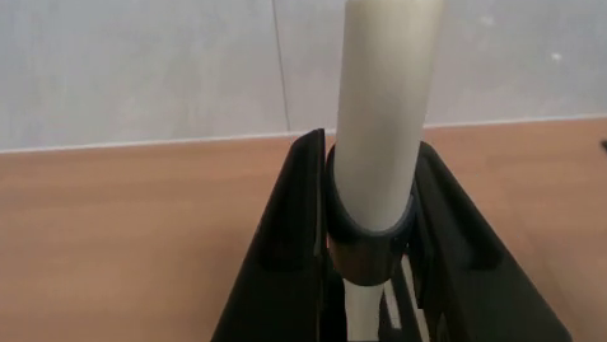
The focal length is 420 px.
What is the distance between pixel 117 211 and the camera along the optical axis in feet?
1.885

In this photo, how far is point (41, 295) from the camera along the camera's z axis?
474 millimetres

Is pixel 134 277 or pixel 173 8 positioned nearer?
pixel 134 277

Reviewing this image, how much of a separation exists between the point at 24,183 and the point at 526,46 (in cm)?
79.3

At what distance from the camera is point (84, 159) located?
2.201 feet

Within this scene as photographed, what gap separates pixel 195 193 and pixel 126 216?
93 mm

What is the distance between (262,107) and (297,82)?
3.03 inches

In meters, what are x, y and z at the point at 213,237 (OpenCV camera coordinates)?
(-0.115, 0.084, 0.531)

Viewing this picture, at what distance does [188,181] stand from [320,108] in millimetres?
244

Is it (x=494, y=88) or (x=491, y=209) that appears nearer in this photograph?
(x=491, y=209)

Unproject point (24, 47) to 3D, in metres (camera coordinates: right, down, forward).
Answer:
(-0.418, -0.186, 0.634)

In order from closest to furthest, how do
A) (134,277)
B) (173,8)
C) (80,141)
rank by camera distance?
1. (134,277)
2. (173,8)
3. (80,141)

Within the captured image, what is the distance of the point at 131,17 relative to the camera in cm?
60.1

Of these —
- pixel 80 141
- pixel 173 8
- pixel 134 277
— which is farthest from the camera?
pixel 80 141

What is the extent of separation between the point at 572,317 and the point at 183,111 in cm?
62.6

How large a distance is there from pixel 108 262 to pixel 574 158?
696 millimetres

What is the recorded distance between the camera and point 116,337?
16.91 inches

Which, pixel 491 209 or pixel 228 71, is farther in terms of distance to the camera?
pixel 228 71

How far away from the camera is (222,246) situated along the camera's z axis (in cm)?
51.7

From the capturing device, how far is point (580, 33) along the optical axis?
0.605 metres

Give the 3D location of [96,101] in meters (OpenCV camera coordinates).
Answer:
(-0.342, -0.116, 0.695)

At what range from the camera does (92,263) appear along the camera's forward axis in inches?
19.94

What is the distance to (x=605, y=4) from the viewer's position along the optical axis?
1.884ft
